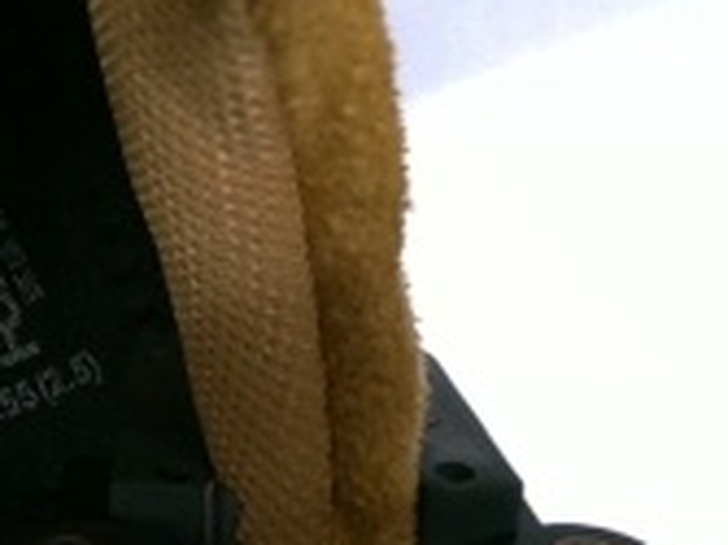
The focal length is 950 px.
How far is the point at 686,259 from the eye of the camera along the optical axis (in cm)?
23.4

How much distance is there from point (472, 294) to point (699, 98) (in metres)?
0.064

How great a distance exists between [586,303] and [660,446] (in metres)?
0.043

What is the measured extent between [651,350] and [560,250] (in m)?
0.035

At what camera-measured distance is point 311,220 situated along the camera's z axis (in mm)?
67

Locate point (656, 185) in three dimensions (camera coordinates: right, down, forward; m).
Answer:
(0.063, -0.019, 0.229)

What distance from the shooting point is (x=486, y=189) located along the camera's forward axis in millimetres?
219

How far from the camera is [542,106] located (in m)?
0.219

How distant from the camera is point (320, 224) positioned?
6.7 centimetres

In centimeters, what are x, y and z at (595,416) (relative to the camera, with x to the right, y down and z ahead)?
(5.4, 3.5, 23.7)

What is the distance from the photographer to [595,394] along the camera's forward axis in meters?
0.236

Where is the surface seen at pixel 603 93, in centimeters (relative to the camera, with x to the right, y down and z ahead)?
(5.0, -3.8, 22.2)

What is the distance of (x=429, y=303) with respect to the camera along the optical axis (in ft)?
0.725

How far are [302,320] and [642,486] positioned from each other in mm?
196

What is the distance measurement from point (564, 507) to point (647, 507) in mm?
22

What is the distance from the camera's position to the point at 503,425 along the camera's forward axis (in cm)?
23.1

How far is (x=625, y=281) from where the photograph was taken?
0.231m
